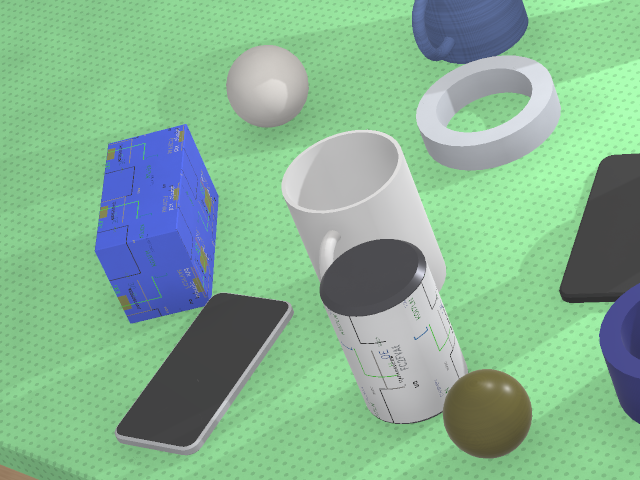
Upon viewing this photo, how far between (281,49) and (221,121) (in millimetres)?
92

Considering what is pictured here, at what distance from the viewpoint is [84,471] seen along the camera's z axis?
5.935 ft

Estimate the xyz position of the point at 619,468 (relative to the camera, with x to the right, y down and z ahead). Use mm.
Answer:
(192, 146, 1645)

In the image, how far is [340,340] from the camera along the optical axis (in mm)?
1712

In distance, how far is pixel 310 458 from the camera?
1.745m

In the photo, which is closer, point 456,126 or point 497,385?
point 497,385

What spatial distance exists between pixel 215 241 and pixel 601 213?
0.311 meters

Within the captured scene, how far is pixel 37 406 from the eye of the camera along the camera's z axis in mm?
1881

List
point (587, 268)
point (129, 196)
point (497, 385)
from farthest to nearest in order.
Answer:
point (129, 196)
point (587, 268)
point (497, 385)

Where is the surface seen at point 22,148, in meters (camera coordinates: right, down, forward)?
(-0.249, -0.076, 2.146)

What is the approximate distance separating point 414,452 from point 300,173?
0.759ft

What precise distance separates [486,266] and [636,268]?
0.119 metres

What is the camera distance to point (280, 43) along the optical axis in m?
2.142

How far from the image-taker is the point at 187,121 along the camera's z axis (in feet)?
6.885

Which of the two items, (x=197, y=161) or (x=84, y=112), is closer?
(x=197, y=161)

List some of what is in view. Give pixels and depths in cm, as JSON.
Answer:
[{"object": "mug", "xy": [467, 28], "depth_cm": 201.2}]

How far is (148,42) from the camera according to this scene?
2.208 meters

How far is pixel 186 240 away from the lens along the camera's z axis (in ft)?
6.169
